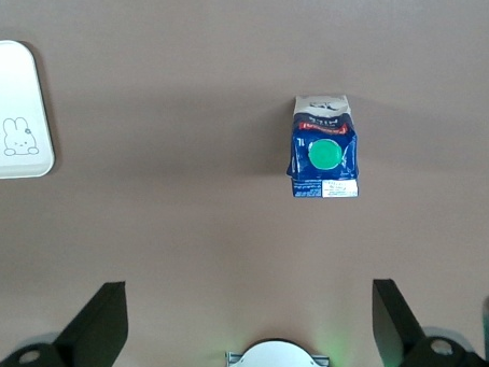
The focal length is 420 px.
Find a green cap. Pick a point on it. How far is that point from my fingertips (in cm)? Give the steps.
Where the fingertips would meet: pixel (249, 286), depth ~ 16.4 cm
Green cap: pixel (323, 152), depth ~ 44.7 cm
Forward = object depth - fingertip depth = 44.7 - 16.4 = 28.3 cm
Right of the fingertips ~ 6.0 cm
Down from the fingertips ~ -4.1 cm
Distance = sqrt(forward**2 + right**2 + down**2) = sqrt(28.3**2 + 6.0**2 + (-4.1)**2) = 29.2 cm
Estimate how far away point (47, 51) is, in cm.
63.5
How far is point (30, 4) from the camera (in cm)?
61.9
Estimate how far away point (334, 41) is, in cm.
60.5
